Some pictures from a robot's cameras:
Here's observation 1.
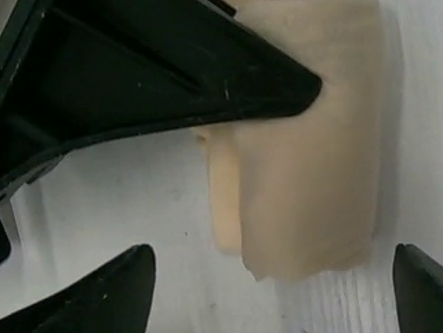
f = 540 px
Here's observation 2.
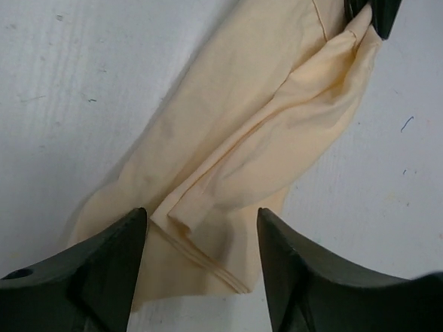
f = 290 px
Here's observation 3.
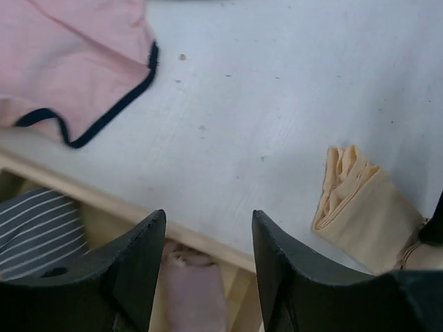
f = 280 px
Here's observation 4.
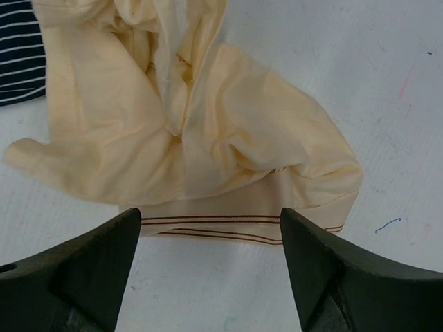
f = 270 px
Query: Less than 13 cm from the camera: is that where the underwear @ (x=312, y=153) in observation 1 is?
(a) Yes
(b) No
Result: b
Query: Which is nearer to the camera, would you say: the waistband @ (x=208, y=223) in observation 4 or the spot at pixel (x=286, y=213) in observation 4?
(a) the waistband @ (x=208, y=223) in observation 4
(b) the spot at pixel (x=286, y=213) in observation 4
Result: b
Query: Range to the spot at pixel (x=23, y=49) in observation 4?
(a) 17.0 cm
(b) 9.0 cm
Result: a
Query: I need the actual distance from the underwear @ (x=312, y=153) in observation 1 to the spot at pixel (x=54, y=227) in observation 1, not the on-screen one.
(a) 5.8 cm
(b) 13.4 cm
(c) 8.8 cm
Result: b
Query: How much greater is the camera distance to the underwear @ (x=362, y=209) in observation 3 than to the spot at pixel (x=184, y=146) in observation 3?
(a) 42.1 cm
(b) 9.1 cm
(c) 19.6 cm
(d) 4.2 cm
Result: d
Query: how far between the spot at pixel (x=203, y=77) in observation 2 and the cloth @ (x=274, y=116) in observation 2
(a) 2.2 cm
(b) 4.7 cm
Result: b
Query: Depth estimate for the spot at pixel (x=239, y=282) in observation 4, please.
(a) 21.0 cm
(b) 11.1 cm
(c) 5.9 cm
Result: a
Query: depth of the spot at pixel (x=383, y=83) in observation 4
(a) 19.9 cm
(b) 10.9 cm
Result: a
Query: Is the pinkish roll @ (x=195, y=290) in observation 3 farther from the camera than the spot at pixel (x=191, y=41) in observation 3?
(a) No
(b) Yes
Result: a
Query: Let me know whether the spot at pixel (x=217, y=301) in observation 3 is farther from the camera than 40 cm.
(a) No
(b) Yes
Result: a
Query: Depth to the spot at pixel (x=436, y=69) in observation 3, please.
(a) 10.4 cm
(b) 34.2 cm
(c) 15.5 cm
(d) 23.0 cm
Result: b
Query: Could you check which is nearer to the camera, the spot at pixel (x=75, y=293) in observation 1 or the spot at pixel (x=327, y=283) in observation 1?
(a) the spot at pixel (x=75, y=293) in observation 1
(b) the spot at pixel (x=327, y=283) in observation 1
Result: a
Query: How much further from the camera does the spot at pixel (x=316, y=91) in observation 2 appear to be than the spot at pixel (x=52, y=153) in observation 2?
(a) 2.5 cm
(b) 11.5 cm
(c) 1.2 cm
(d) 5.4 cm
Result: d
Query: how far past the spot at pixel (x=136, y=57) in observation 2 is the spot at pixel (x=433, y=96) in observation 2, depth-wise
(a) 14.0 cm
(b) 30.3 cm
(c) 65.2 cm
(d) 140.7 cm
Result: a
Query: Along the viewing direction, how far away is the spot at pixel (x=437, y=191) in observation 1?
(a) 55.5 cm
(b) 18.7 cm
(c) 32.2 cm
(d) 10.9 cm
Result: b
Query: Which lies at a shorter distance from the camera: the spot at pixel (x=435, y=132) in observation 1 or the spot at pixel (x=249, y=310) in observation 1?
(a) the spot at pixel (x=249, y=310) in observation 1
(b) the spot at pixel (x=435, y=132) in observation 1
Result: b
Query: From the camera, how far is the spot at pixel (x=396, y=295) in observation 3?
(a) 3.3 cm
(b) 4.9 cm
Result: a
